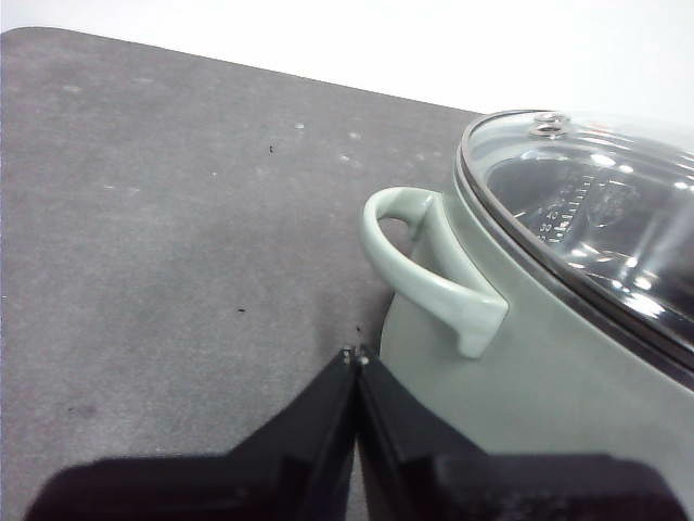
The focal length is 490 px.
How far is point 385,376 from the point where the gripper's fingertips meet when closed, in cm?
2.5

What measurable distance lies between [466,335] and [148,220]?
0.27m

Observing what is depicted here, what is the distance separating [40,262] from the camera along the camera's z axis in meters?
0.30

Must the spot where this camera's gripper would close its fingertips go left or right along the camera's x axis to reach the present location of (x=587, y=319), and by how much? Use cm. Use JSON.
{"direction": "right", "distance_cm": 6.6}

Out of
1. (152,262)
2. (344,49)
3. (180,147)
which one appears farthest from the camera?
(344,49)

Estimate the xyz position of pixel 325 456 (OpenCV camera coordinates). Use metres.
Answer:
(-0.005, 0.033, 0.083)

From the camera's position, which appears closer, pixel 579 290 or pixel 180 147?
pixel 579 290

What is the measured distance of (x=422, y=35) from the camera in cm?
72.3

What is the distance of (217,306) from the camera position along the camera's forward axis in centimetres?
30.3

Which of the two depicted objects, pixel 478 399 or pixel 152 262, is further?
pixel 152 262

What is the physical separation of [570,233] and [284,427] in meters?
0.26

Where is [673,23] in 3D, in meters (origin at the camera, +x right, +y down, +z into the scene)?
(0.473, -0.353, 0.728)

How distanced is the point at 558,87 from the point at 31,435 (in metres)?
0.81

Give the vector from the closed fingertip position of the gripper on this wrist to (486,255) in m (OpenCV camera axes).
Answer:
(0.046, -0.029, 0.039)

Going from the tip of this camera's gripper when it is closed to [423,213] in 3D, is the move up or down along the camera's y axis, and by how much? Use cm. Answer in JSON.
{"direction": "up", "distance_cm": 4.8}

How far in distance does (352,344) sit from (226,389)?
0.08 m

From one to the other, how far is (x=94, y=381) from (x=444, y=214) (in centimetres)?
18.7

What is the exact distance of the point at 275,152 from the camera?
0.50 metres

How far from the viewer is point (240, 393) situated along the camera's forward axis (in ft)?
0.84

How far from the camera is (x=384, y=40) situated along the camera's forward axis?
72.4 cm

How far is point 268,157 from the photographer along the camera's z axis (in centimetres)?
48.5

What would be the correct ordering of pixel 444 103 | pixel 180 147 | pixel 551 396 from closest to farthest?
1. pixel 551 396
2. pixel 180 147
3. pixel 444 103

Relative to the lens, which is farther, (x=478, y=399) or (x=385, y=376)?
(x=478, y=399)

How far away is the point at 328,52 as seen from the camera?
729mm

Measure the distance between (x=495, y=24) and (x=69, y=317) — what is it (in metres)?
0.69

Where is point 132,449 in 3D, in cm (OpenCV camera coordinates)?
(-9.9, 8.4, 22.1)

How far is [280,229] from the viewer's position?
0.39 m
